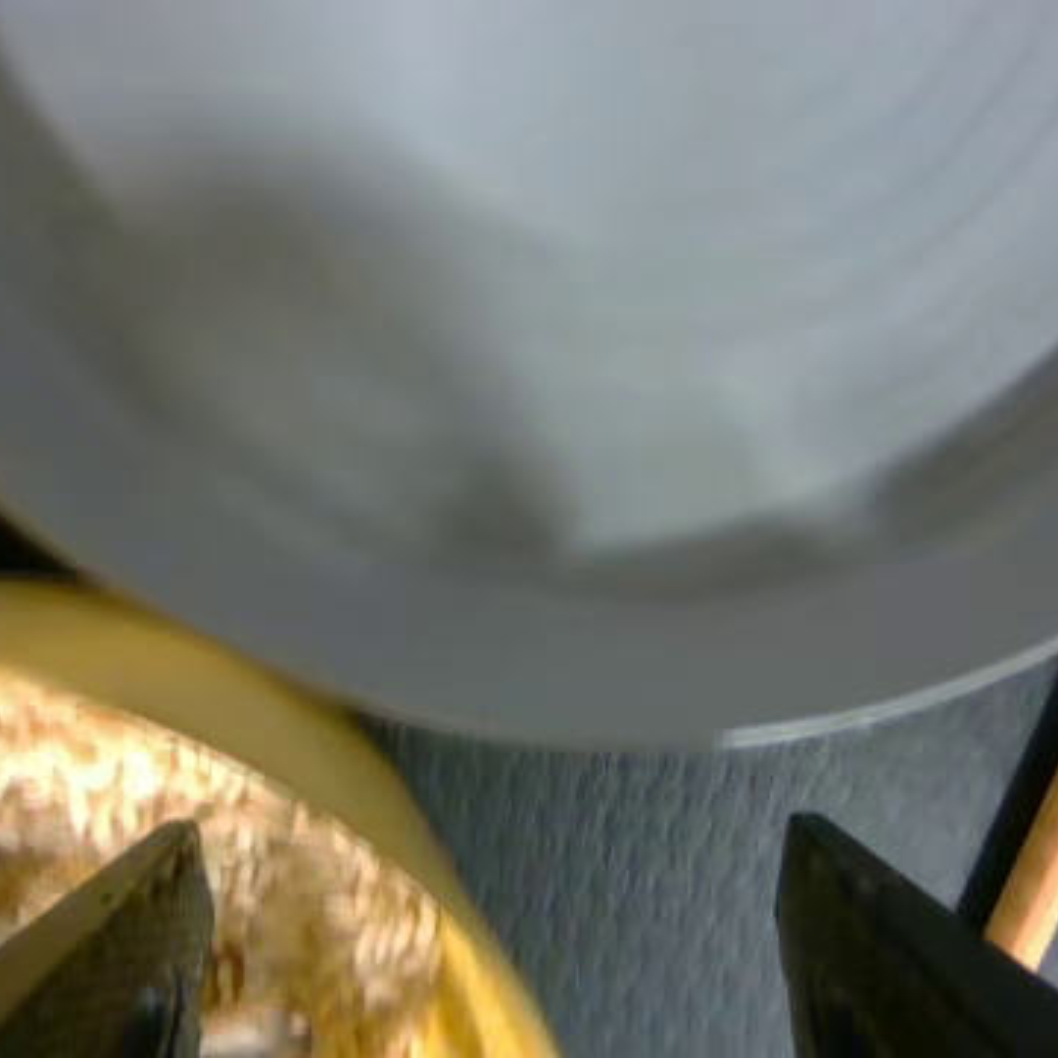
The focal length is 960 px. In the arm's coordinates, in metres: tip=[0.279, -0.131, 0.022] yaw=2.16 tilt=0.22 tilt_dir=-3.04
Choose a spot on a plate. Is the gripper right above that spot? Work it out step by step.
Plate: at (648, 368)
Where the gripper would land: (469, 727)
Offset right in the picture ≈ 0.020 m
Offset up in the picture ≈ 0.047 m
Picture right, in the arm's axes = (cos(yaw), sin(yaw)) = (cos(2.16), sin(2.16)) = (-0.556, 0.831)
Picture up, in the arm's axes = (-sin(yaw), cos(yaw)) = (-0.831, -0.556)
Move = offset right × picture right + offset up × picture up = 0.020 × (-0.556, 0.831) + 0.047 × (-0.831, -0.556) = (-0.050, -0.010) m
Goal = tip + move = (0.279, -0.131) + (-0.050, -0.010) = (0.229, -0.141) m
Distance to move = √((-0.050)² + (-0.010)²) = 0.051 m
Lined up (within 0.02 m)? 0.051 ≥ 0.02, so no
